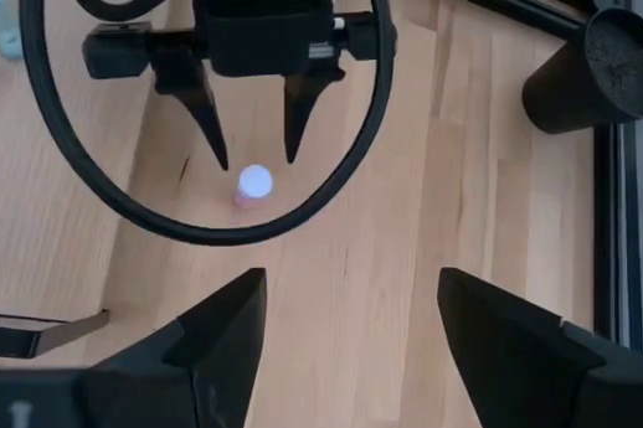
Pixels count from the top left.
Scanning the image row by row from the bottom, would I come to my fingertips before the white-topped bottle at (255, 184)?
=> yes
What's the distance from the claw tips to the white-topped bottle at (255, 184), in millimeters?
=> 217
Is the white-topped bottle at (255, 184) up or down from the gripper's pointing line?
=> down
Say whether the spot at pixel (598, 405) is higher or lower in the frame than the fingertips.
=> lower
